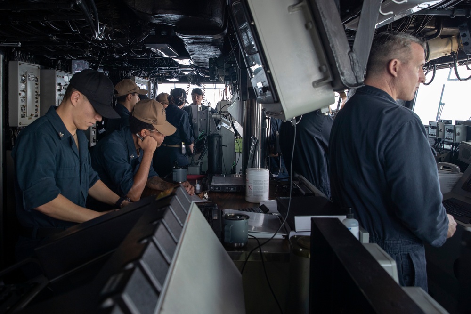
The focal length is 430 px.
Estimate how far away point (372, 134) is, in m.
1.55
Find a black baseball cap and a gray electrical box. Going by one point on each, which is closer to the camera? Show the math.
Black baseball cap: at (96, 91), depth ~ 177.2 cm
Gray electrical box: at (23, 93), depth ~ 309.7 cm
Compare the depths: 177.2 < 309.7
Answer: black baseball cap
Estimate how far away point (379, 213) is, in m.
1.57
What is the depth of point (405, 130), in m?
1.49
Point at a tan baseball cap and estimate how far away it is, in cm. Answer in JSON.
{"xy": [153, 116], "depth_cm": 232.2}
